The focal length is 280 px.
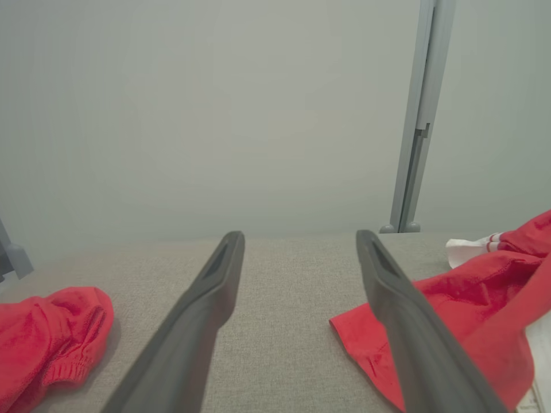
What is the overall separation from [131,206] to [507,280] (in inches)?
27.80

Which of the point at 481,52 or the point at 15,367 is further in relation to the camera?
the point at 481,52

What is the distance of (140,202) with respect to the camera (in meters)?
0.679

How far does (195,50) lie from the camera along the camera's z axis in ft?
1.852

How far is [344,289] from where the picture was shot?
295 mm

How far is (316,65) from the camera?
22.69 inches

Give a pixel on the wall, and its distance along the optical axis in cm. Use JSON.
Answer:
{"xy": [167, 115], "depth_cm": 60.8}

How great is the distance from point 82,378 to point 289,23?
61.1 cm

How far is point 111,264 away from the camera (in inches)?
15.59

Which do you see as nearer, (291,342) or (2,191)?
(291,342)

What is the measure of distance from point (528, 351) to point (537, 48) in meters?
0.721

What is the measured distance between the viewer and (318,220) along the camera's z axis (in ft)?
2.321

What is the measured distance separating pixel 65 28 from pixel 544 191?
1.151 meters

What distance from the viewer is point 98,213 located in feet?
2.247

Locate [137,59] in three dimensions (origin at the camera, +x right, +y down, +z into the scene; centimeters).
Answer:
(-26.1, -28.1, 56.7)

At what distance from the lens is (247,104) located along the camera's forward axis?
60.3cm

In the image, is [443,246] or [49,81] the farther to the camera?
[49,81]

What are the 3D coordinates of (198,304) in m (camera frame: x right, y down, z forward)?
(-0.019, 0.024, 0.071)
